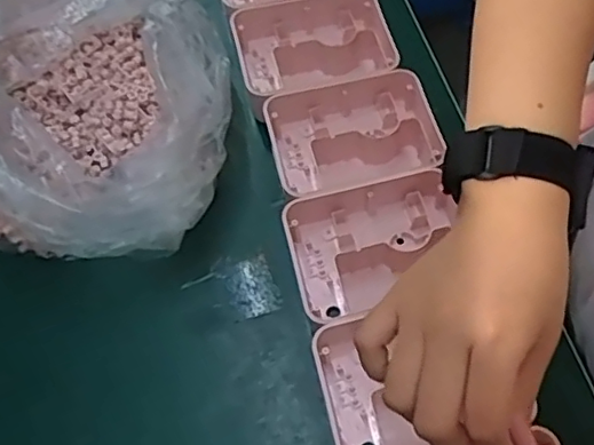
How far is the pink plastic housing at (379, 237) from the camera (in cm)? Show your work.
Edge pixels: (289, 247), (455, 209)
Actual span ≈ 12.5 cm
Apparent span = sqrt((455 - 289)^2 + (247 - 209)^2) = 170 px
Focal length ≈ 660 px
Distance = focal length * actual span / apparent span = 660 * 12.5 / 170 = 48.5 cm
